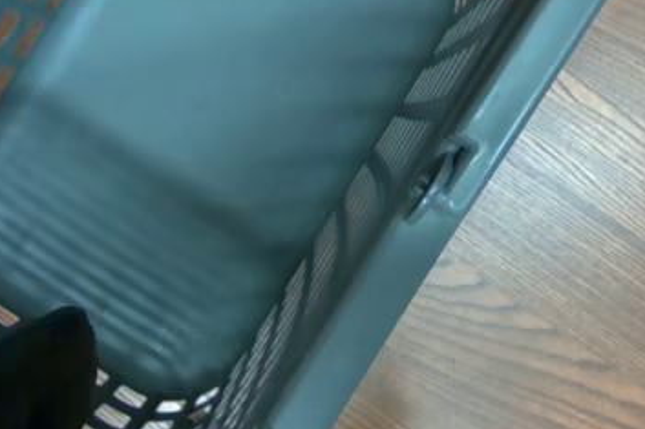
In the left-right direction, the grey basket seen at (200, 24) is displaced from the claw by 5.5 in to the left.
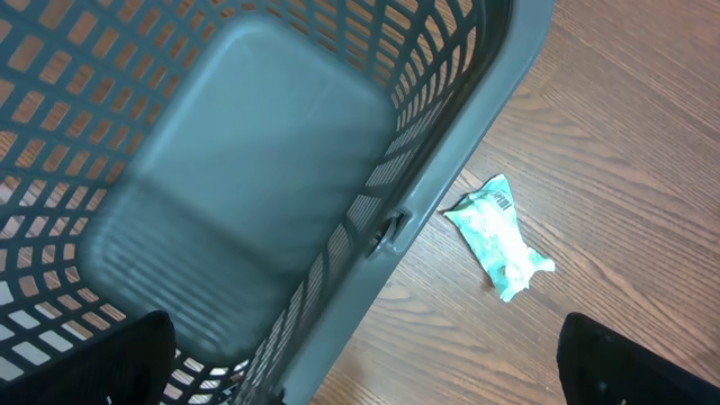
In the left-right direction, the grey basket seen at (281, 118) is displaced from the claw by 3.6 in to the left.
